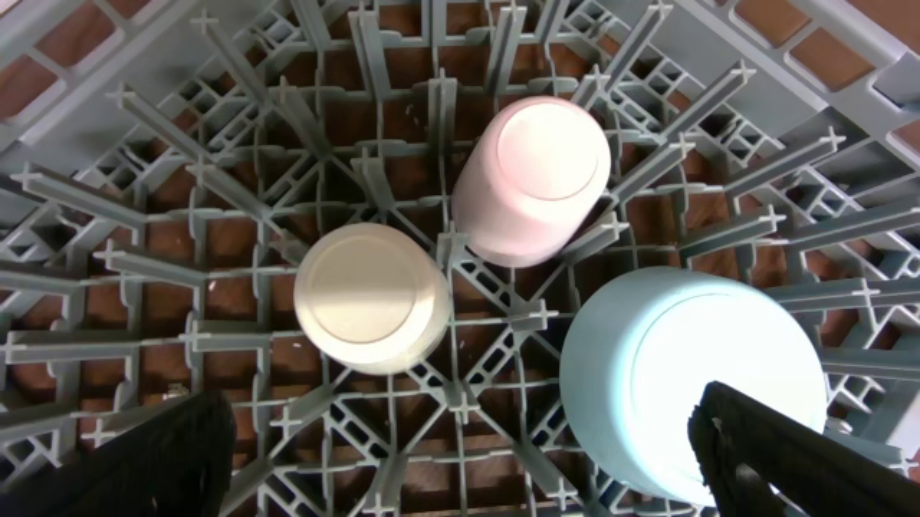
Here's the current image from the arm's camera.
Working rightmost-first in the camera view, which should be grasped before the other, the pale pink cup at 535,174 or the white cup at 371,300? the pale pink cup
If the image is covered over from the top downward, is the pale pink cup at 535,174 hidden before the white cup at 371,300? yes
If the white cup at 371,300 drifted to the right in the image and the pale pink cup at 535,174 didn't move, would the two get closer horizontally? yes
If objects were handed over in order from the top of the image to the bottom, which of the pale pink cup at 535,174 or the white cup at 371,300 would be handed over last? the white cup
